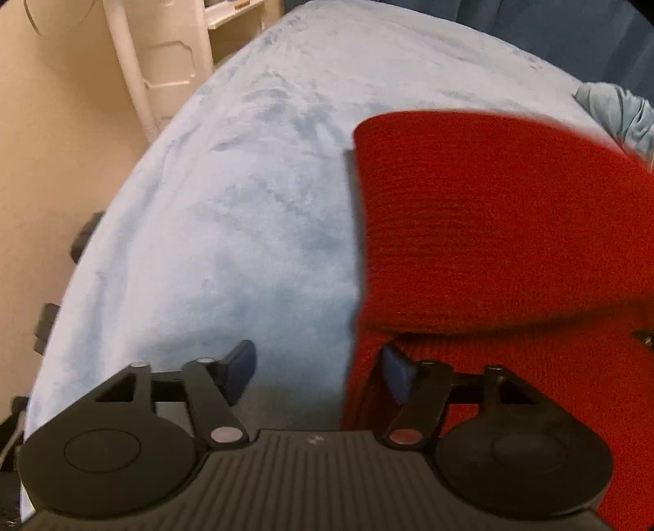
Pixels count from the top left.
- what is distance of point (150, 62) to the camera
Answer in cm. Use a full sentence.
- The depth of point (150, 62) is 54.2 centimeters.
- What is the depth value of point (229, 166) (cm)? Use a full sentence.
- The camera's distance to point (229, 166) comes out to 22.5 centimeters.
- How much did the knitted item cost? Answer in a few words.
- Can't tell from the photo.
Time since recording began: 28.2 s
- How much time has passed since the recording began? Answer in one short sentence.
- 28.2 seconds have passed since the recording began.
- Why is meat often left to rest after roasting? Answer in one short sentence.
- Resting helps the meat keep its juices when it is cut.
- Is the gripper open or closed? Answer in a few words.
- It is open.
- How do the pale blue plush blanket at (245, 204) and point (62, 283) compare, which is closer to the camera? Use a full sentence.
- Comparing the pale blue plush blanket at (245, 204) with point (62, 283), the nearer to the camera is the pale blue plush blanket at (245, 204).
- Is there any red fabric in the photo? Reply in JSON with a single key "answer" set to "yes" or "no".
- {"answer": "yes"}
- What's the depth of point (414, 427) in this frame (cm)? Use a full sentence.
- From the viewpoint of this photo, point (414, 427) is 6.4 centimeters away.
